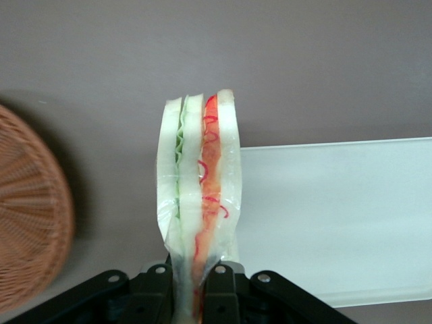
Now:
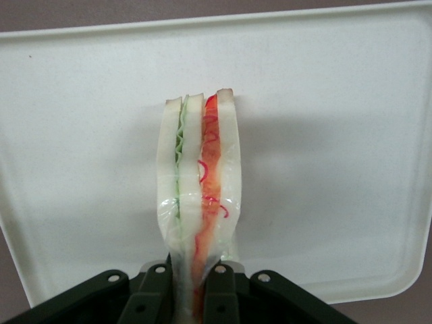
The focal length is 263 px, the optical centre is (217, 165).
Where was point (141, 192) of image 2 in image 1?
[287, 228]
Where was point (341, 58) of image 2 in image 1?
[404, 158]
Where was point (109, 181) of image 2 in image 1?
[270, 222]
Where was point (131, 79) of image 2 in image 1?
[293, 167]
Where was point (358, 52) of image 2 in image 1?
[413, 156]
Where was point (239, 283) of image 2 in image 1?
on the gripper
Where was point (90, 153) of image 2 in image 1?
[263, 205]
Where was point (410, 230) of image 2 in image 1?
out of view
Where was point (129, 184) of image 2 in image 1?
[281, 224]
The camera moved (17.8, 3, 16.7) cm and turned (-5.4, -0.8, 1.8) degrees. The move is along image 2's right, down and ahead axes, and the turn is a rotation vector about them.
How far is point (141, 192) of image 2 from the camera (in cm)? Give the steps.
Match in image 1: (287, 228)
Lens distortion: small
Corrected for the turn = (287, 228) rotated by (5.4, 0.8, -1.8) degrees = (291, 200)
Shift in x = 291 - 141 = 150 px
Pixels from centre = 291 - 217 = 74 px
Depth = (focal length · move right - pixels from centre · move ahead) / shift = (263 · 17.8 - 74 · 16.7) / 150 = (4681.4 - 1235.8) / 150 = 3445.6 / 150 = 23.0 cm
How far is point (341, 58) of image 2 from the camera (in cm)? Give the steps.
Match in image 1: (404, 158)
Lens distortion: small
Corrected for the turn = (404, 158) rotated by (5.4, 0.8, -1.8) degrees = (410, 127)
Shift in x = 410 - 341 = 69 px
Pixels from centre = 410 - 217 = 193 px
Depth = (focal length · move right - pixels from centre · move ahead) / shift = (263 · 17.8 - 193 · 16.7) / 69 = (4681.4 - 3223.1) / 69 = 1458.3 / 69 = 21.1 cm
